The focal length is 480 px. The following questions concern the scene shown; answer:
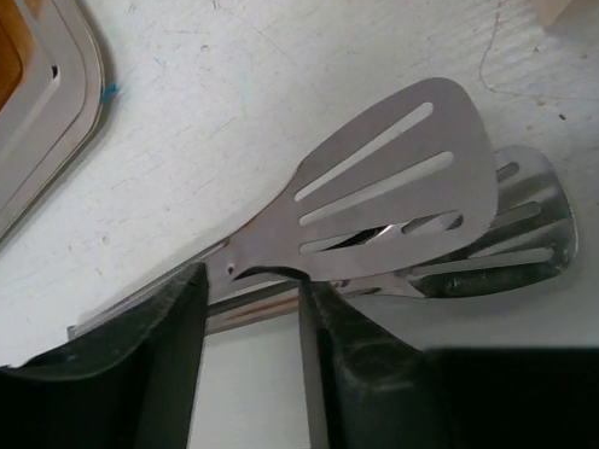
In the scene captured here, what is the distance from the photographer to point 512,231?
0.15 meters

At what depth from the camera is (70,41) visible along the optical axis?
9.46 inches

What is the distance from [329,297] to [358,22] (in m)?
0.11

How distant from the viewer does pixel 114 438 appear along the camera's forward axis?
0.07 meters

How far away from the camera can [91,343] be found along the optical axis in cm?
8.3

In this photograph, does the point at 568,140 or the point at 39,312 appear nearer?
the point at 568,140

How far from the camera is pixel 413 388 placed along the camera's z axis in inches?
1.65

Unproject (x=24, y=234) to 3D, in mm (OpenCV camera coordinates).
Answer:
(-182, 7, 301)

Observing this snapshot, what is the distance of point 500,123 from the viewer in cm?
15.8

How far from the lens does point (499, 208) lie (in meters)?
0.16

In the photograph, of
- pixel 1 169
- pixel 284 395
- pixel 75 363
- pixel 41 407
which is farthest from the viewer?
pixel 1 169

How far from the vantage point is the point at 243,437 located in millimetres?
246

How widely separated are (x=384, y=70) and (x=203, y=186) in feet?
0.32

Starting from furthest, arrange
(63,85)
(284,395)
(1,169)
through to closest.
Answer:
(1,169)
(63,85)
(284,395)

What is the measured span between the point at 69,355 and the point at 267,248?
9.6 cm

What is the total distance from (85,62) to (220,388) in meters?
0.18

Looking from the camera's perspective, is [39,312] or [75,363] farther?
[39,312]

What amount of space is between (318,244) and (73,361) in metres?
0.10

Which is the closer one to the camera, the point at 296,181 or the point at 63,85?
the point at 296,181

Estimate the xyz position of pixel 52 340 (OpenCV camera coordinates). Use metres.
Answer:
(-0.169, 0.080, 0.313)

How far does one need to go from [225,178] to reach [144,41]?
77 mm

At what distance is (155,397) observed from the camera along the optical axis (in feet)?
0.29

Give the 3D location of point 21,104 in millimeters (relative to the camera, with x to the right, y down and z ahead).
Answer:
(-167, -72, 273)
